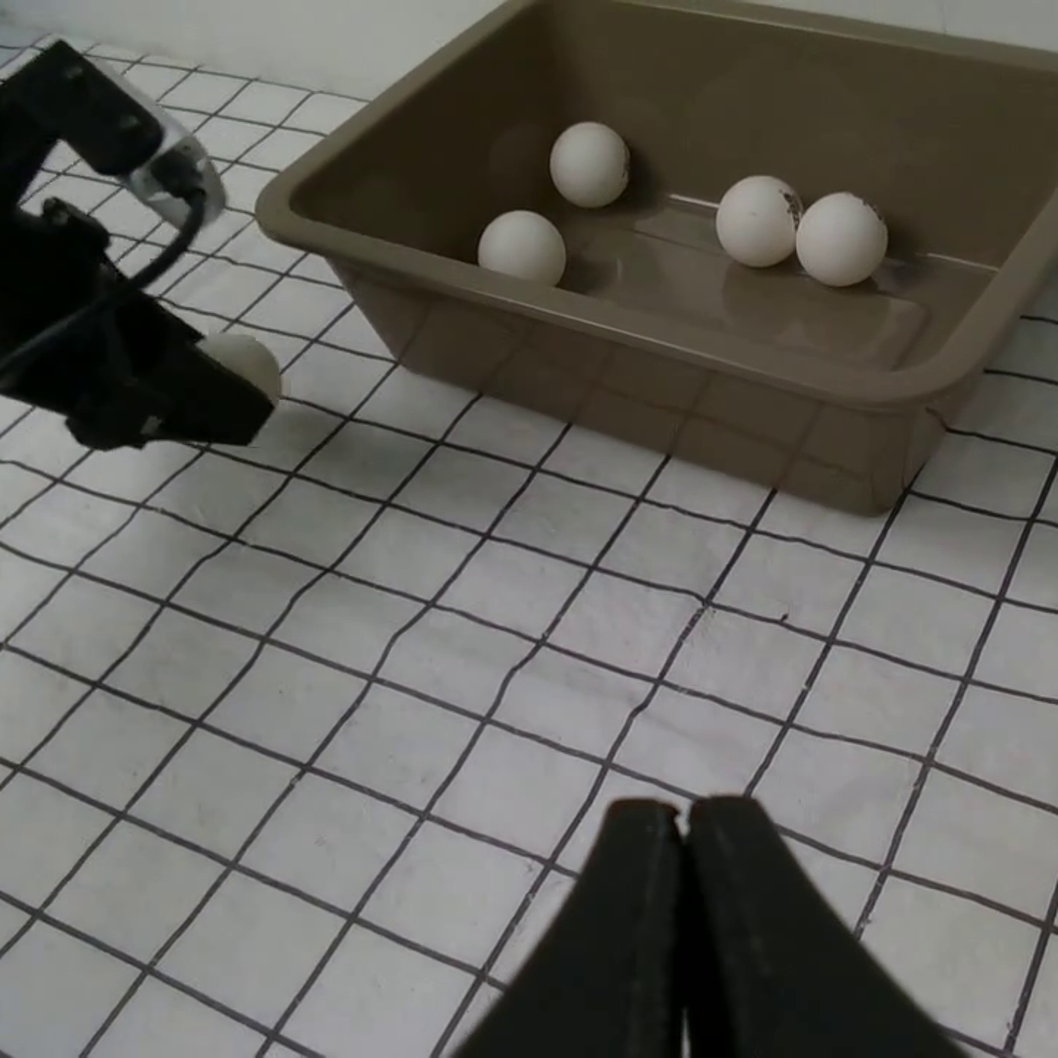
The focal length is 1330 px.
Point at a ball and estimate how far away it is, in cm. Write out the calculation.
Location: (839, 232)
Edge pixels: (808, 273), (872, 209)
Size in pixels = sqrt((872 - 808)**2 + (273 - 209)**2) = 91 px
Physical size ~ 3.9 cm
Distance = focal length * physical size / size in pixels = 1330 * 3.9 / 91 = 57.0 cm
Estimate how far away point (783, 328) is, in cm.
60.2
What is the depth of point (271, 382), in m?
0.56
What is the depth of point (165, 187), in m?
0.47
